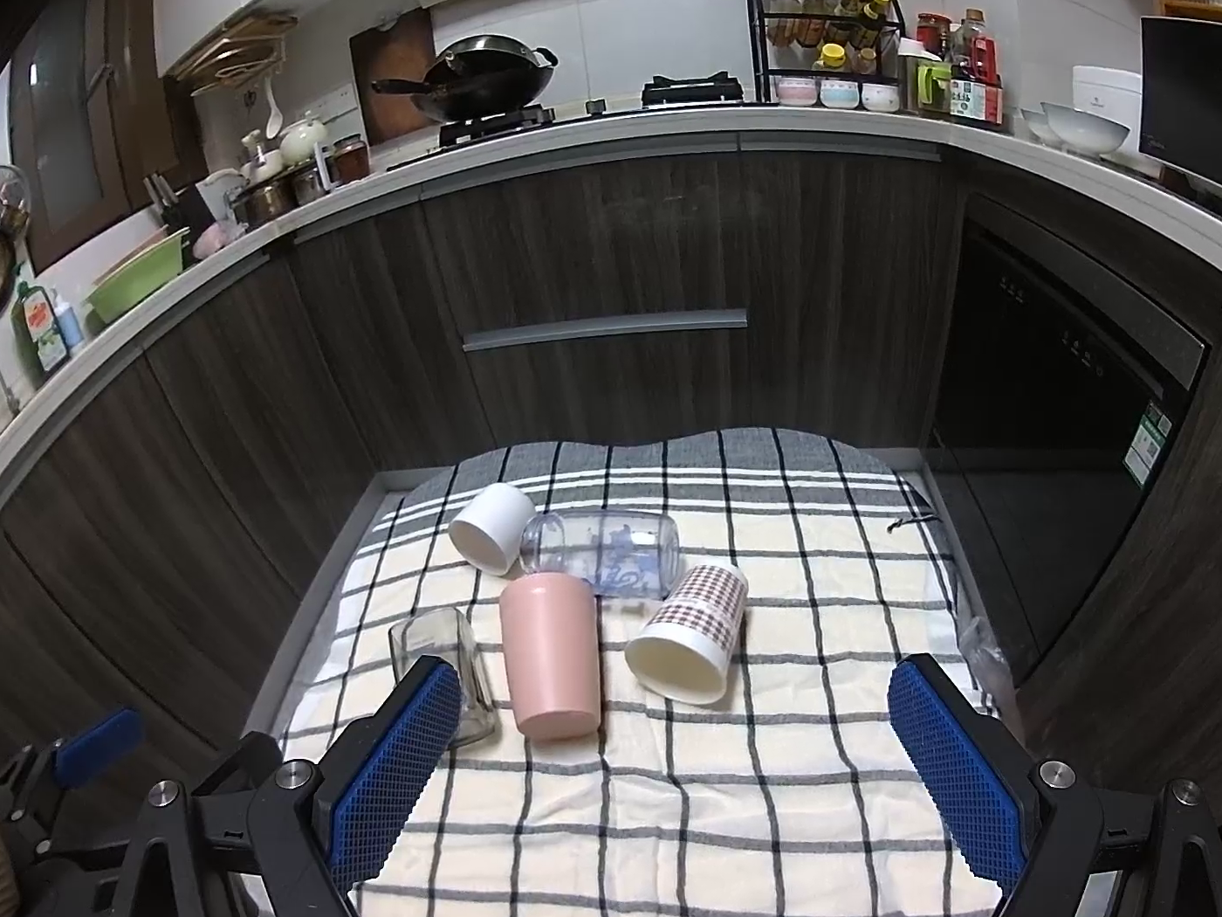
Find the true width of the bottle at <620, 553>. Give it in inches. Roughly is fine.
3 inches
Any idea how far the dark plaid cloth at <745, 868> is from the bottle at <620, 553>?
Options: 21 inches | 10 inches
10 inches
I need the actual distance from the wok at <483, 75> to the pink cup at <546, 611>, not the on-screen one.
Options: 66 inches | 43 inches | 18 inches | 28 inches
43 inches
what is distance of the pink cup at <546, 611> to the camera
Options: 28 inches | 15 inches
15 inches
